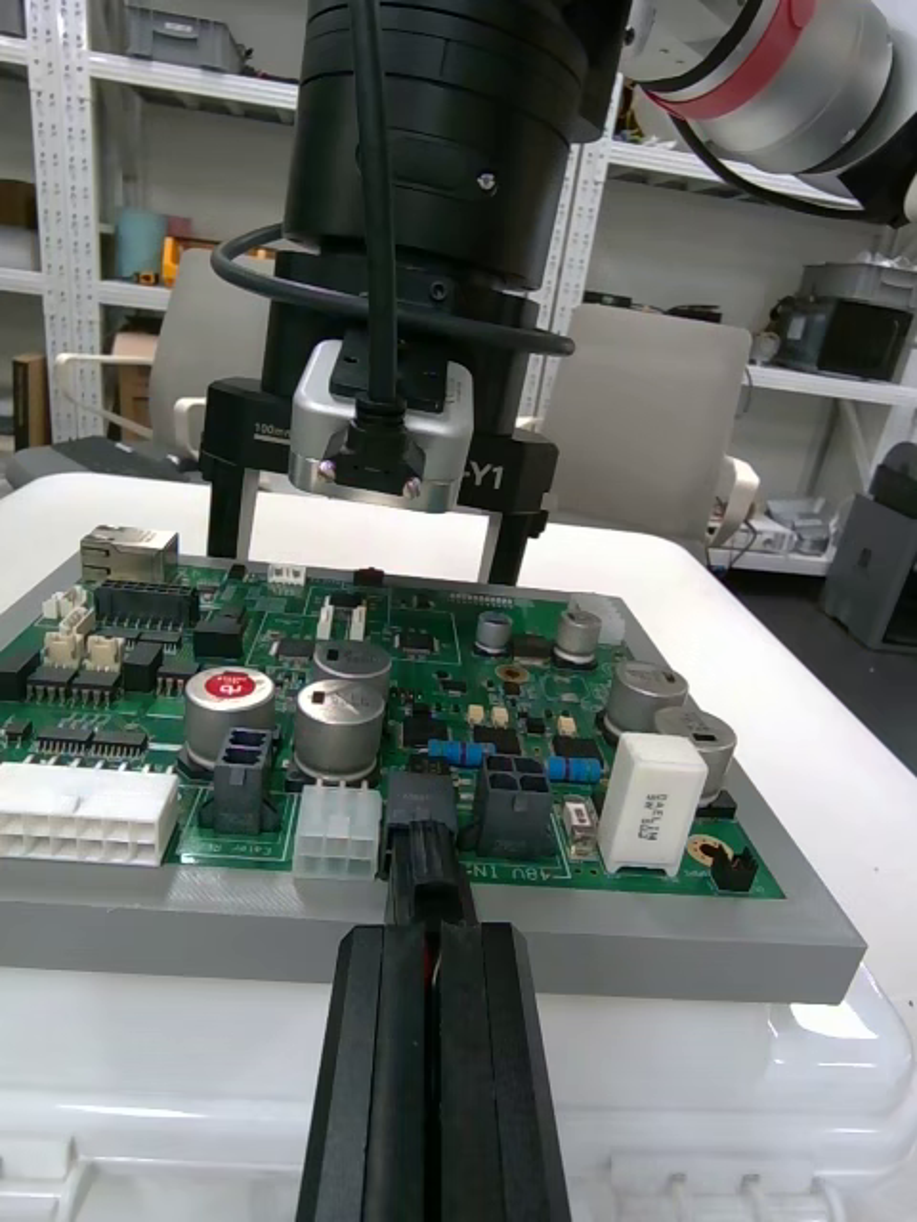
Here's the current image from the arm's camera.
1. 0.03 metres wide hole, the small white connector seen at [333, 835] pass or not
yep
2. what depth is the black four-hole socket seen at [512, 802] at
0.136 metres
